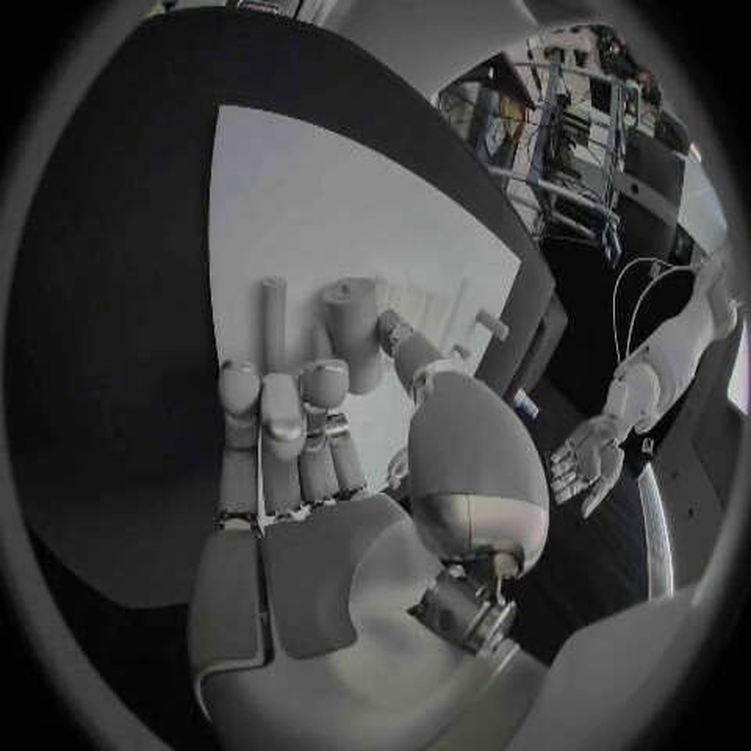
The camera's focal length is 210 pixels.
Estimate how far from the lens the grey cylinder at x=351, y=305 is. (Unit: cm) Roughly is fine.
12 cm.

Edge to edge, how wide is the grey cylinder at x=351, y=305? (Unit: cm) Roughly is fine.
3 cm.

